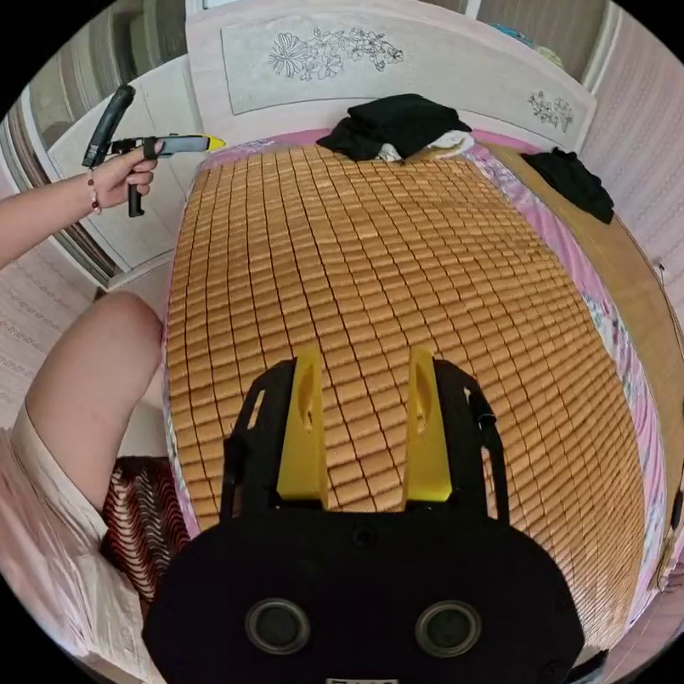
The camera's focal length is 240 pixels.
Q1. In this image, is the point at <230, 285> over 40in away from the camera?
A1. No.

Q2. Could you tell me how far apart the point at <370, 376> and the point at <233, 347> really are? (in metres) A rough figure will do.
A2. Roughly 0.20m.

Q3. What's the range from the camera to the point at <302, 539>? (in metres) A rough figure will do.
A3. Roughly 0.04m.

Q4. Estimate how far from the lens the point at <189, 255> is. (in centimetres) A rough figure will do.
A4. Roughly 40cm.

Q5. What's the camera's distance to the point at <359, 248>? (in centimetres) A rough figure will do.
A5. Roughly 39cm.

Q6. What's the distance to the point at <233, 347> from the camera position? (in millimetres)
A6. Roughly 326mm.

